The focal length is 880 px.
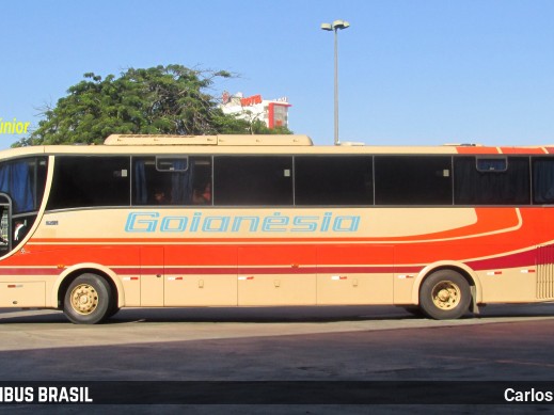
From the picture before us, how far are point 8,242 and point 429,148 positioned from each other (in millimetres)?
8698

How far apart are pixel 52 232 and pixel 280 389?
9.15 metres

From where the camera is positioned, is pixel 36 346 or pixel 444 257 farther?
pixel 444 257

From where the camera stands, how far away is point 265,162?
17796mm

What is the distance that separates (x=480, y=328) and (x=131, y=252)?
6898 millimetres

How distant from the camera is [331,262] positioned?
17.7 m

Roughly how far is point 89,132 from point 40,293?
855 inches

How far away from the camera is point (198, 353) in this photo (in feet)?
41.1

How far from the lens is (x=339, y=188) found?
1779cm

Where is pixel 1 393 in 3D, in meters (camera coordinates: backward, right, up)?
(-9.05, -2.85, -1.92)

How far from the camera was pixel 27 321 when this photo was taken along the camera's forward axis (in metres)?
18.9

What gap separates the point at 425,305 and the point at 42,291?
25.2 ft

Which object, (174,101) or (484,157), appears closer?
(484,157)

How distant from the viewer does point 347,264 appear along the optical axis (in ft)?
58.1

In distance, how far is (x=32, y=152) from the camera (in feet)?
57.1

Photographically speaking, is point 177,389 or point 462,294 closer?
point 177,389

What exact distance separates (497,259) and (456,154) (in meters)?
2.33

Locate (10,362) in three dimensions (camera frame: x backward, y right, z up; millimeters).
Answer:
(-11567, -3522, -2043)

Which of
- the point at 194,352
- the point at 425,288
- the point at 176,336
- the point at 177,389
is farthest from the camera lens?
the point at 425,288

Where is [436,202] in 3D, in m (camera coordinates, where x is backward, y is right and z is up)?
(-17.88, 3.24, 0.11)

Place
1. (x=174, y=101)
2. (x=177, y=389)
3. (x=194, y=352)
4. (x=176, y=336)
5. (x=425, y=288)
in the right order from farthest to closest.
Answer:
(x=174, y=101)
(x=425, y=288)
(x=176, y=336)
(x=194, y=352)
(x=177, y=389)

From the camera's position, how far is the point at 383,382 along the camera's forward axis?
9.83m

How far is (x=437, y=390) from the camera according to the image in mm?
9197
